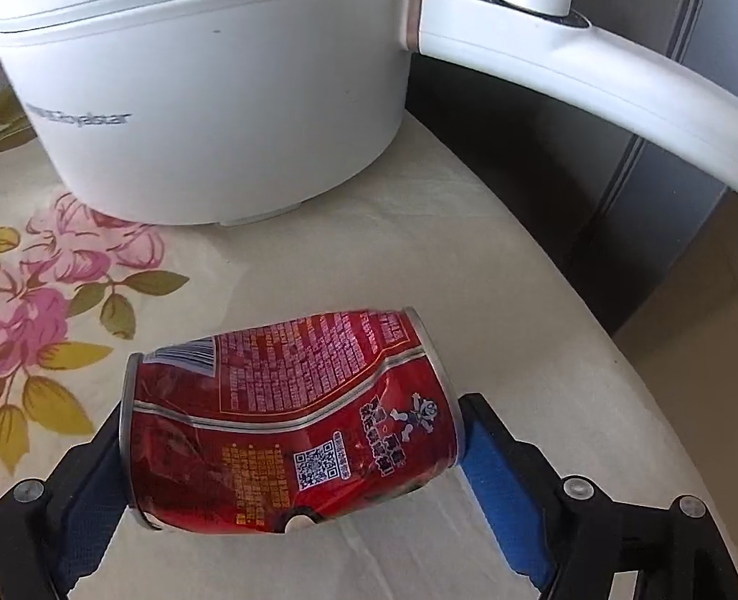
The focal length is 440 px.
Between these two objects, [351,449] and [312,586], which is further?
[312,586]

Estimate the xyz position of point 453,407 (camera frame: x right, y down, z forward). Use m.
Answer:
(0.020, 0.025, 0.101)

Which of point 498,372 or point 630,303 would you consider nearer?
point 498,372

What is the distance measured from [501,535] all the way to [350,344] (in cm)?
6.0

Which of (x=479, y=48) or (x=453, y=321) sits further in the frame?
(x=453, y=321)

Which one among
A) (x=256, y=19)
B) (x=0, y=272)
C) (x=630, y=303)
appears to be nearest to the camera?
(x=256, y=19)

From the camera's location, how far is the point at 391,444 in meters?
0.099

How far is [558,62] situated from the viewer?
0.137 m

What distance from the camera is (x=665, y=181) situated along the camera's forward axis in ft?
0.744

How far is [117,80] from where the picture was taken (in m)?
0.118

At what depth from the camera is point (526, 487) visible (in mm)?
77

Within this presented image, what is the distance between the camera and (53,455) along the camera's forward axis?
132mm

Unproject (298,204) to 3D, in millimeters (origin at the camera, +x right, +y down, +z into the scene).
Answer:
(-34, -46, 208)

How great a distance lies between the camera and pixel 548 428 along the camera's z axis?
155 millimetres

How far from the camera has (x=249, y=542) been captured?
126 mm

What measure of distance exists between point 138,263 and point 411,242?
5.04 inches

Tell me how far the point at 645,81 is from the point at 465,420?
0.459ft

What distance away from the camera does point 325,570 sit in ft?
0.406

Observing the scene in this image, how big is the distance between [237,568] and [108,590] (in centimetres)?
4.9

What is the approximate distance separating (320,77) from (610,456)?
183 mm

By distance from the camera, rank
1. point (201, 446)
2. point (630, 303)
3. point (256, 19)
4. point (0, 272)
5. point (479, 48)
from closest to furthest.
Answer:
point (201, 446)
point (256, 19)
point (479, 48)
point (0, 272)
point (630, 303)

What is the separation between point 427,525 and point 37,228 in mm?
241

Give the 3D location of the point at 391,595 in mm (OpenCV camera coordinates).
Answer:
(11, 95, 120)
